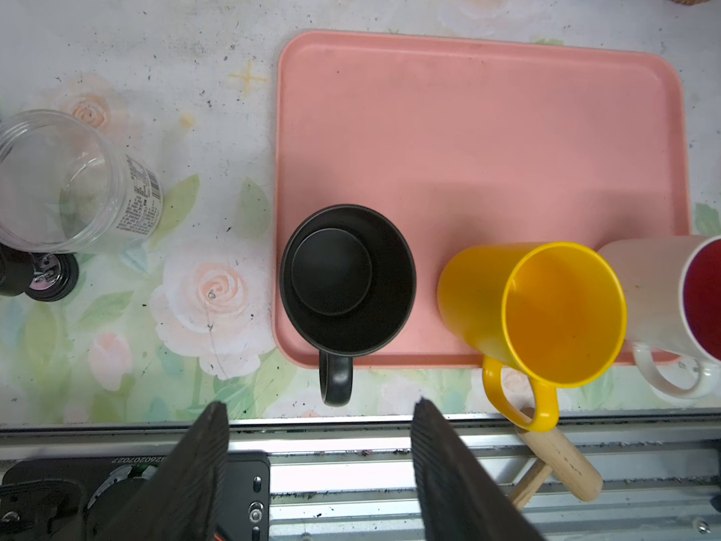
(1) If a tool must reach the black mug at [348, 269] from the side not facing the white mug at [703, 288], is that left or right, from the camera's view?
Solution: left
(2) Which is nearer the right edge of the frame, the black mug at [348, 269] or the white mug at [703, 288]?
Solution: the white mug
